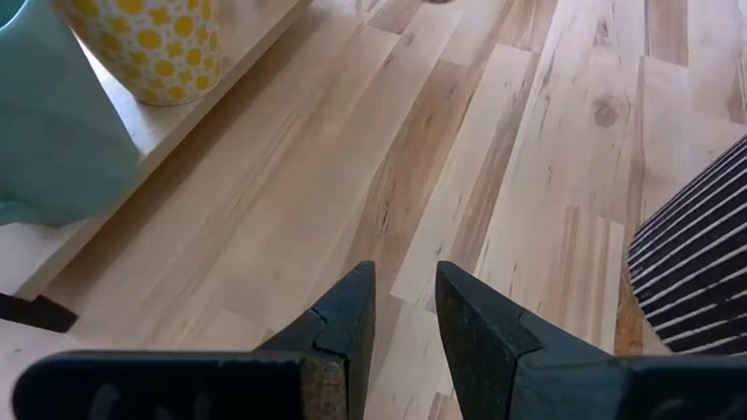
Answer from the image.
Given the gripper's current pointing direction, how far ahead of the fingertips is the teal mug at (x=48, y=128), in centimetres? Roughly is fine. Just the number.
6
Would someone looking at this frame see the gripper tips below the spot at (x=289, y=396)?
no
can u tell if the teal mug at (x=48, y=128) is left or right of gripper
left
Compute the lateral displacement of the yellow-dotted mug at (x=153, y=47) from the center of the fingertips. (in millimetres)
132 left
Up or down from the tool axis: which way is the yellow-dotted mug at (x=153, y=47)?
up
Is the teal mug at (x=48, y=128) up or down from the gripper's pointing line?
up
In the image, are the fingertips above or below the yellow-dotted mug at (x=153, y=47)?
below
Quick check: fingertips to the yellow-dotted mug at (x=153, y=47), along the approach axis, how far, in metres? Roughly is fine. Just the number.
0.13
